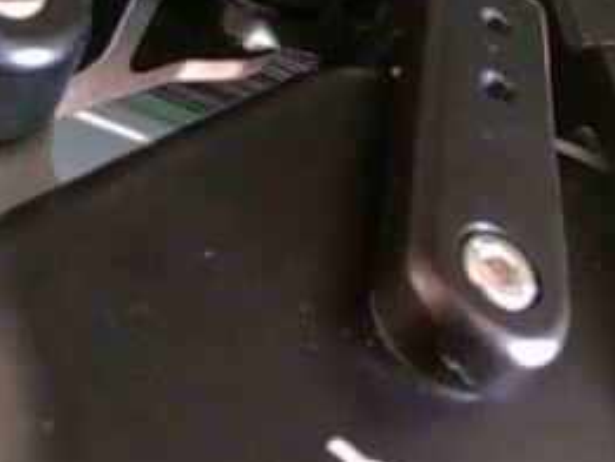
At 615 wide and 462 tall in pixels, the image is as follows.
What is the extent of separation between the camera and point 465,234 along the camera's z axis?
6.6 cm

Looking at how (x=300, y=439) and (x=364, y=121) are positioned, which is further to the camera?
(x=364, y=121)

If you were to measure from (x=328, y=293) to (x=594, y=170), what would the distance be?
3.6 cm

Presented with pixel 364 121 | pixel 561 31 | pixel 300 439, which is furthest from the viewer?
pixel 561 31

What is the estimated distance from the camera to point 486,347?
61mm

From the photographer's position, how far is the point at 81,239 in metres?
0.061

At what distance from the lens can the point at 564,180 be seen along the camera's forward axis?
0.086 metres

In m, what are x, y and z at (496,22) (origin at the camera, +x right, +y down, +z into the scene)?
(0.019, -0.021, 0.091)

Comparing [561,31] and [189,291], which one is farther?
[561,31]

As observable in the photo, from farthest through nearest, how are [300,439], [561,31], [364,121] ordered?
[561,31] → [364,121] → [300,439]

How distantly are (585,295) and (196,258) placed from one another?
0.105ft

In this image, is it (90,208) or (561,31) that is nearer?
(90,208)

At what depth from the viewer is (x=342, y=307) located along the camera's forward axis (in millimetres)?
64

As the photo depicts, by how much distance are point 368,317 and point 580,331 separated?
1.8 centimetres

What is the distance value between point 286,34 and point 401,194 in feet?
0.142

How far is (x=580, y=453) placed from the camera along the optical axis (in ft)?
0.206

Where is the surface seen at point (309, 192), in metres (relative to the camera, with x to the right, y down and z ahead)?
(0.000, -0.003, 0.072)

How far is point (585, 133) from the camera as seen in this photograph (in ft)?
0.307

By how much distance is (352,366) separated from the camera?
61mm

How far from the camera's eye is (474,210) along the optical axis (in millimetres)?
68

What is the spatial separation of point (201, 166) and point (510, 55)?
1.32 inches

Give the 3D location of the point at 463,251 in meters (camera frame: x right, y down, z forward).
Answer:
(0.011, 0.001, 0.065)
